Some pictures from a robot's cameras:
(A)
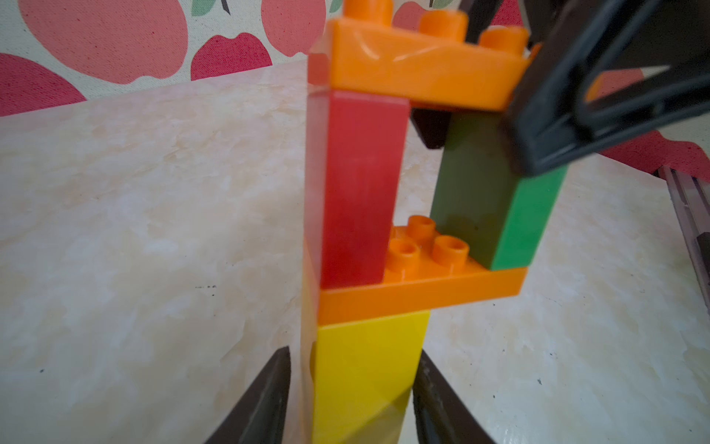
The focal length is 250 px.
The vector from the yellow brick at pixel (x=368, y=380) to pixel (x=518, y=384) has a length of 0.164 m.
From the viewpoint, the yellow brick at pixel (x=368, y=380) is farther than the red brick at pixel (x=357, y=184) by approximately 0.023 m.
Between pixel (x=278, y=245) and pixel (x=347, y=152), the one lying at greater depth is pixel (x=278, y=245).
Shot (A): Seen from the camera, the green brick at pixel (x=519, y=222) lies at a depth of 0.060 m.
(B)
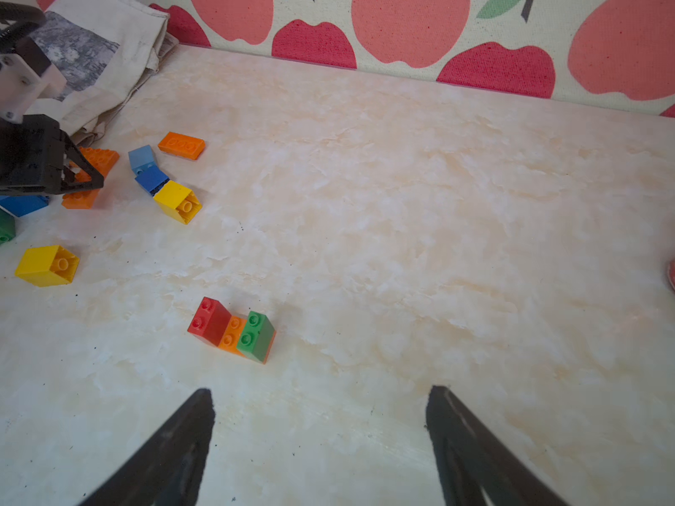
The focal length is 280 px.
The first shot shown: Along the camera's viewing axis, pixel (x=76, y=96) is 0.359 m out.
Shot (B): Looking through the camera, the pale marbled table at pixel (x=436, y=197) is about 0.381 m away.
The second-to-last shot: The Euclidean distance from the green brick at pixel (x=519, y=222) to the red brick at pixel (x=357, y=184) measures 0.041 m.
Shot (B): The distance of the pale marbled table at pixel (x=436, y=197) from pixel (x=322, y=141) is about 0.187 m.
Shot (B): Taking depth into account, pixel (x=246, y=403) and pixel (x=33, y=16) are 0.338 m apart.
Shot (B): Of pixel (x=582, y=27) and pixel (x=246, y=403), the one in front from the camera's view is pixel (x=246, y=403).
